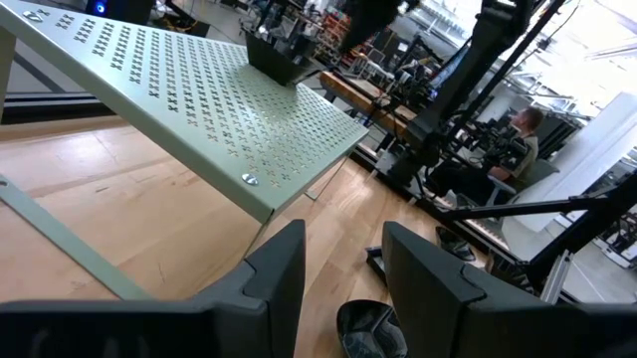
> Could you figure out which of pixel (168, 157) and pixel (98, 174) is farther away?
pixel (168, 157)
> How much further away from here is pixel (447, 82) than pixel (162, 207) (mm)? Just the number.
334
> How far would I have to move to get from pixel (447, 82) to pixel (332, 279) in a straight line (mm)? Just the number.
501
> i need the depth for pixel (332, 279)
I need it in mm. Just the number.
391
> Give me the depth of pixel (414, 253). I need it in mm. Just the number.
81
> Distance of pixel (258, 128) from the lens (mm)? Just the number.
257
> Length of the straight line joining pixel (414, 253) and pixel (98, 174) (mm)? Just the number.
355
